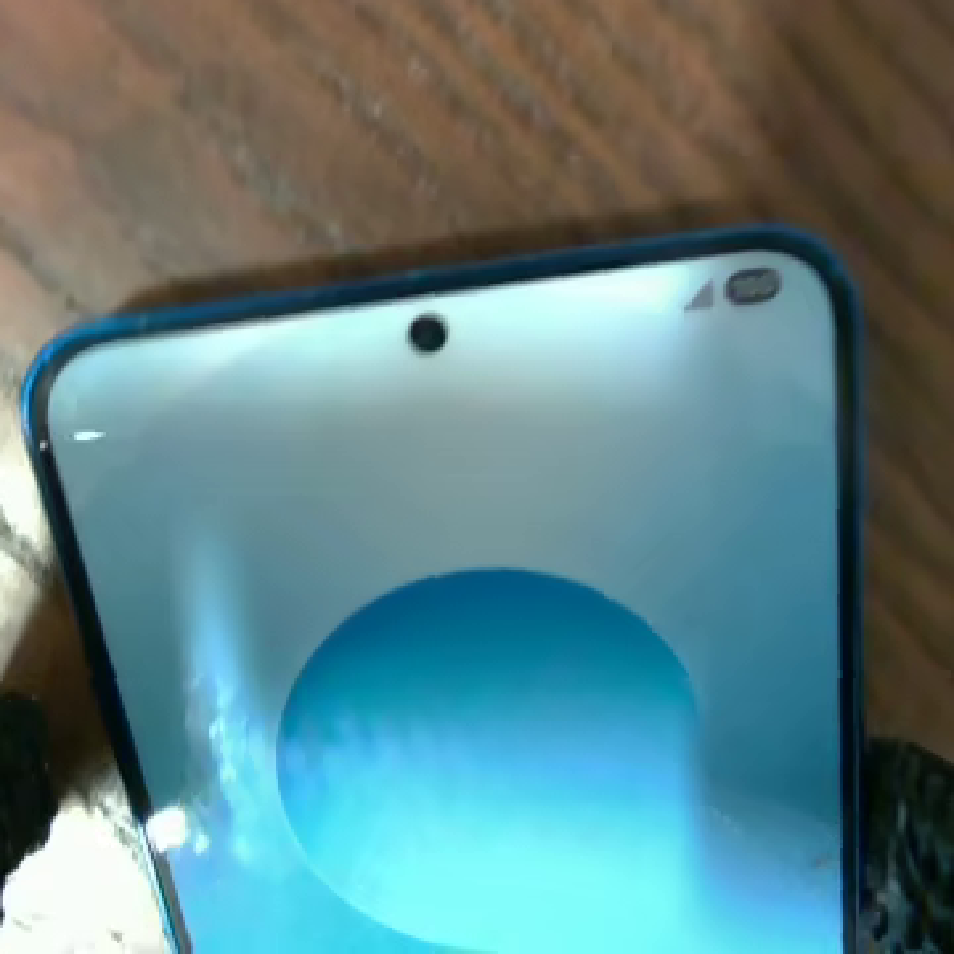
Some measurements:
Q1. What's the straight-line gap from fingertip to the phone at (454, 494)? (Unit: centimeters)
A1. Close to 3.4 cm.

